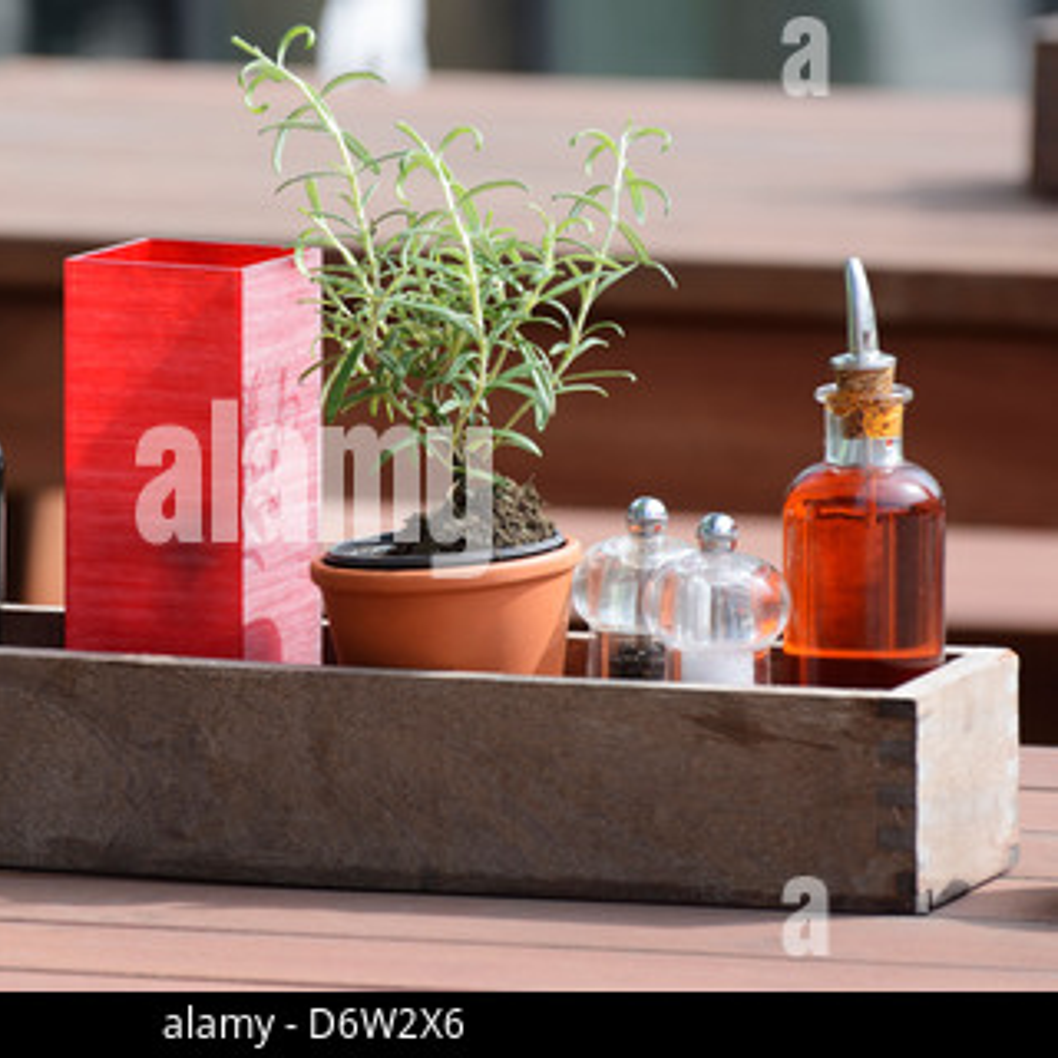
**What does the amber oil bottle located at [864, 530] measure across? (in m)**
0.06 m

